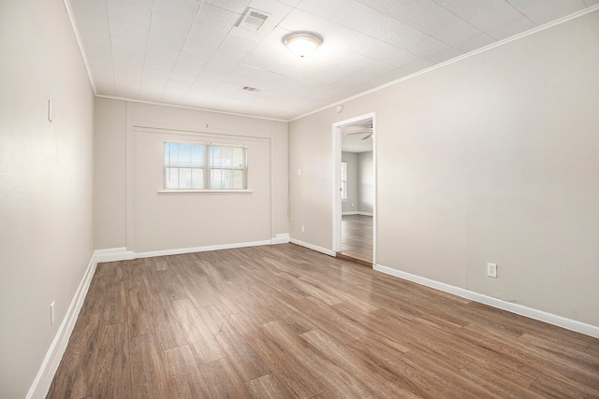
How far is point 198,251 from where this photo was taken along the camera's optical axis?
5254 millimetres

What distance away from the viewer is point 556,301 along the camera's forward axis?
2471 millimetres

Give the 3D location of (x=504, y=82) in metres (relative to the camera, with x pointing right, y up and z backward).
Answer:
(1.93, 1.10, -2.76)

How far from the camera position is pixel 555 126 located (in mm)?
2469

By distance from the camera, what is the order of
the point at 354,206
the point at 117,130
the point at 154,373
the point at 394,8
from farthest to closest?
the point at 354,206, the point at 117,130, the point at 394,8, the point at 154,373

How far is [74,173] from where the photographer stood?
108 inches

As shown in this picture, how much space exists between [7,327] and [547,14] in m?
3.92

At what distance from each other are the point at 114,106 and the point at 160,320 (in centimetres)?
367

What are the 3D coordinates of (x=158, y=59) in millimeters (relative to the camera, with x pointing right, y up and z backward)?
(-1535, 1530, -3199)

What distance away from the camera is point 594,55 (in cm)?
227

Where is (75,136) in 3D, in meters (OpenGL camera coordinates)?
(-2.13, 0.59, -2.79)

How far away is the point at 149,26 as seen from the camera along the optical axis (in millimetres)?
2549

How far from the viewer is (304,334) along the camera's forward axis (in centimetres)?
232

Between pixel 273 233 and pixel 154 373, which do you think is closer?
pixel 154 373

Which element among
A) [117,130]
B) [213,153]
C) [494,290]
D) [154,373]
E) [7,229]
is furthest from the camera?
[213,153]

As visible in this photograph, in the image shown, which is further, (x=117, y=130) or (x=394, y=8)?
(x=117, y=130)

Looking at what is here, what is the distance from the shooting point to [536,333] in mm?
2334

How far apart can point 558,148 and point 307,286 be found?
107 inches

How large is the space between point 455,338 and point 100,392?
7.82ft

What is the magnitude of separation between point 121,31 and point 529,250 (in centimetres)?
416

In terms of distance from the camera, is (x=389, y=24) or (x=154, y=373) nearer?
(x=154, y=373)

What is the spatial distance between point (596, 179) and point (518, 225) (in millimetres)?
654

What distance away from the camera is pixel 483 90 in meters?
2.92
